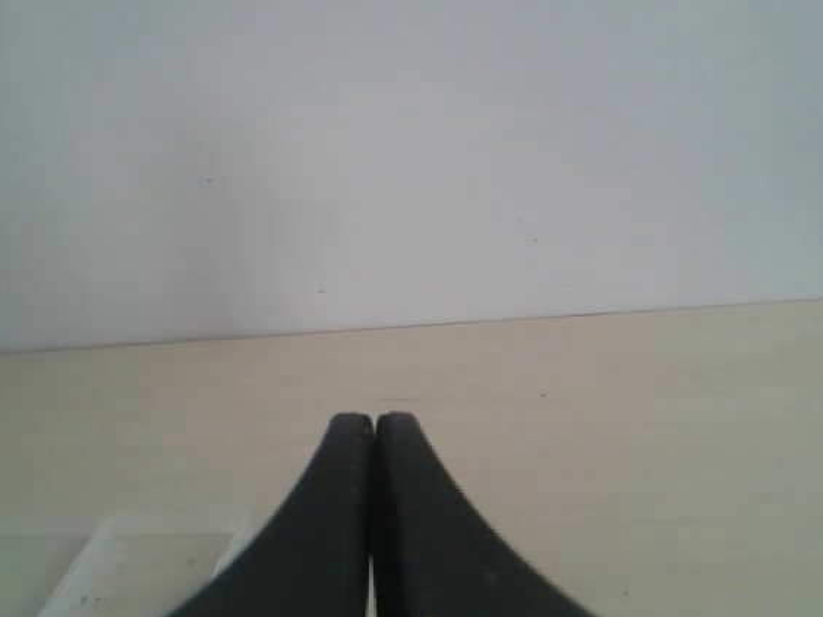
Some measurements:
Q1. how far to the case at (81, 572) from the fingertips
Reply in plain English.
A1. Close to 386 millimetres.

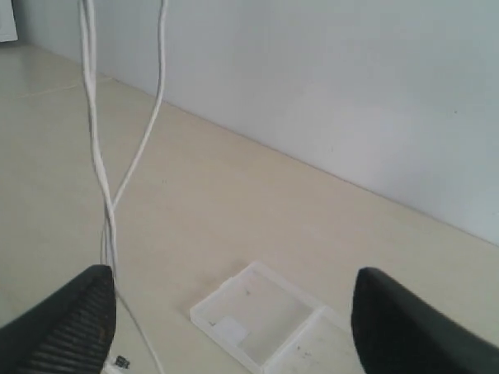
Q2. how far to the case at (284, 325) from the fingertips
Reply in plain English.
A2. Close to 324 millimetres.

